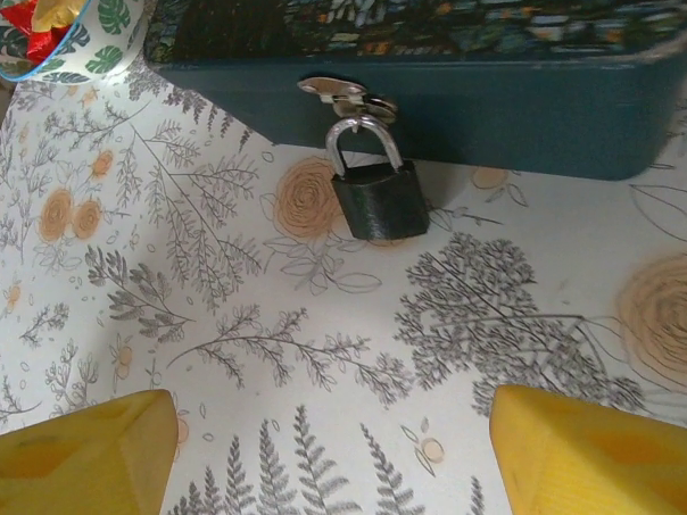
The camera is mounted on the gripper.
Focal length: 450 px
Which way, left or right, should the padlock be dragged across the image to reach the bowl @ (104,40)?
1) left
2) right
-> 1)
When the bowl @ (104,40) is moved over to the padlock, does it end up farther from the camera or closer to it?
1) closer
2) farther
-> 1)
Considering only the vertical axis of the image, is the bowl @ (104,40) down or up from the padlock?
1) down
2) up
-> 2)
